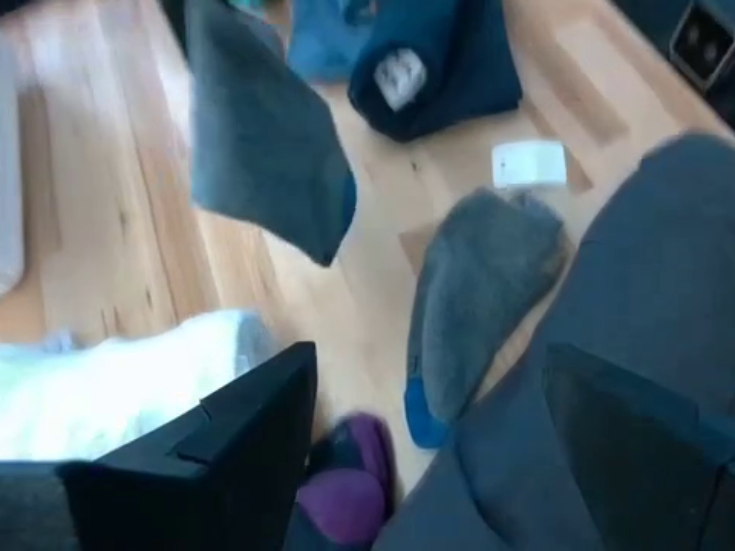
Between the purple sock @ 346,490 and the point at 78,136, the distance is thirty-nine centimetres.
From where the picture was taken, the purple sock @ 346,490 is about twenty-five centimetres away.
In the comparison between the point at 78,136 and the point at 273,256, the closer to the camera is the point at 273,256.
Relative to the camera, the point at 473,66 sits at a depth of thirty-six centimetres.
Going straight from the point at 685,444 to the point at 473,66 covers thirty-four centimetres.
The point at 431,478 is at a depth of twenty-three centimetres.
